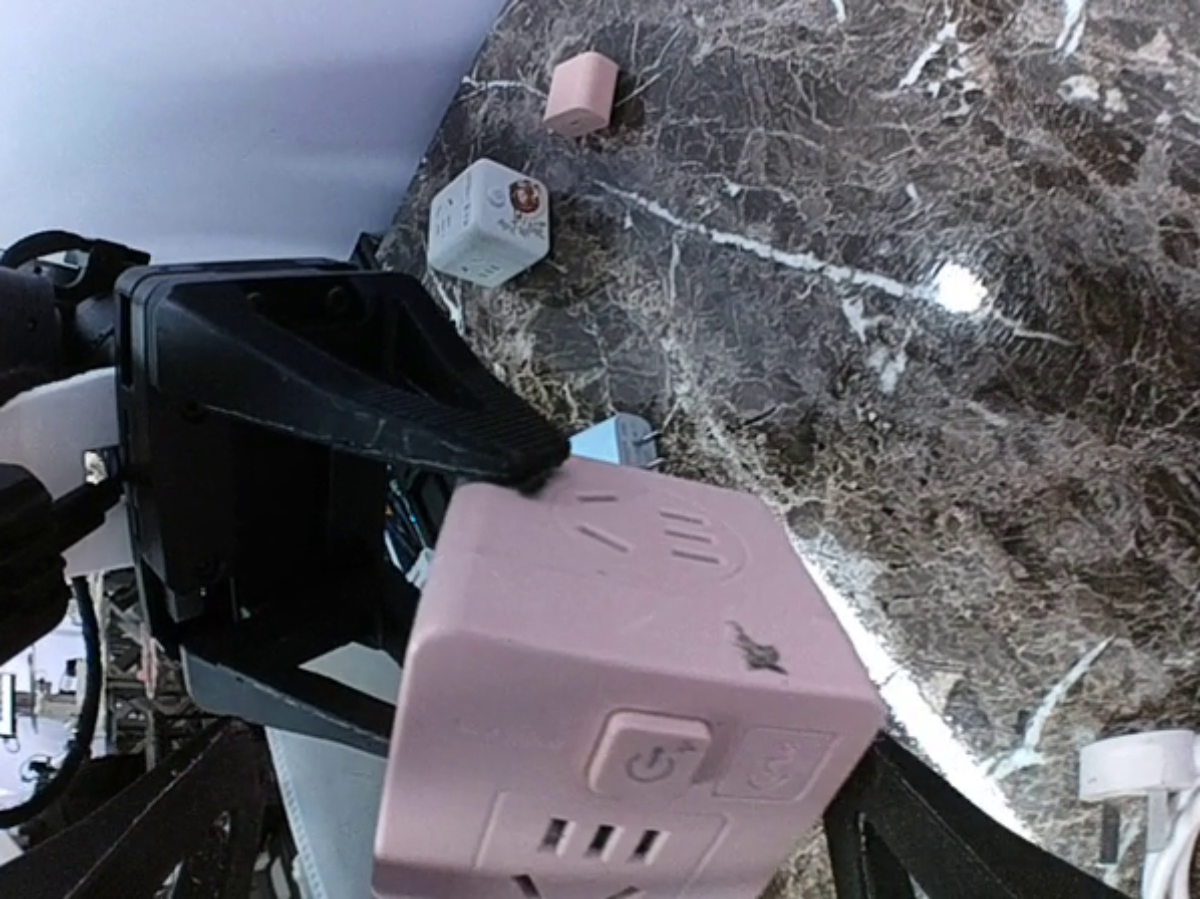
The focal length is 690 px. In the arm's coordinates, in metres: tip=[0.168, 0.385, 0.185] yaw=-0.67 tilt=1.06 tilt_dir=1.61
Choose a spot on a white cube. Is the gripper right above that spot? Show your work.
White cube: pixel (486, 223)
Spot straight below the gripper: (548, 769)
Offset right in the picture ≈ -0.203 m
Offset up in the picture ≈ 0.241 m
Picture right, in the arm's axes = (cos(yaw), sin(yaw)) = (cos(-0.67), sin(-0.67)) = (0.784, -0.621)
Picture up, in the arm's axes = (-sin(yaw), cos(yaw)) = (0.621, 0.784)
Move = offset right × picture right + offset up × picture up = -0.203 × (0.784, -0.621) + 0.241 × (0.621, 0.784) = (-0.009, 0.315) m
Goal = tip + move = (0.168, 0.385) + (-0.009, 0.315) = (0.159, 0.700) m
Length of the move = √((-0.009)² + 0.315²) = 0.315 m
Lined up (within 0.02 m)? 0.315 ≥ 0.02, so no
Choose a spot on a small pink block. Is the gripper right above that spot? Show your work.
Small pink block: pixel (582, 89)
Spot straight below the gripper: (548, 769)
Offset right in the picture ≈ -0.141 m, ignoring height (the point only appears right of the landing spot because of the viewpoint)
Offset up in the picture ≈ 0.317 m
Picture right, in the arm's axes = (cos(yaw), sin(yaw)) = (cos(-0.67), sin(-0.67)) = (0.784, -0.621)
Picture up, in the arm's axes = (-sin(yaw), cos(yaw)) = (0.621, 0.784)
Move = offset right × picture right + offset up × picture up = -0.141 × (0.784, -0.621) + 0.317 × (0.621, 0.784) = (0.086, 0.336) m
Goal = tip + move = (0.168, 0.385) + (0.086, 0.336) = (0.254, 0.721) m
Length of the move = √(0.086² + 0.336²) = 0.347 m
Lined up (within 0.02 m)? 0.347 ≥ 0.02, so no
